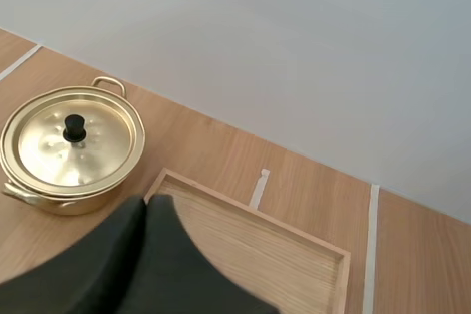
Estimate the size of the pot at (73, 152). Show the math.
True size: about 16.6 cm
Edges: (3, 169), (144, 132)
Size in pixels = sqrt((144 - 3)^2 + (169 - 132)^2) = 146 px
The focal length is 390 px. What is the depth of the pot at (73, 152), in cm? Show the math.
Depth = focal length * true size / size in pixels = 390 * 16.6 / 146 = 44.3 cm
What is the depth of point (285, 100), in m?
0.563
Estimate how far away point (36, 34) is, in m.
0.687
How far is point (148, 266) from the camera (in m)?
0.074
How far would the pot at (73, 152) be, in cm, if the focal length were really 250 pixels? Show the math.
Depth = focal length * true size / size in pixels = 250 * 16.6 / 146 = 28.4 cm
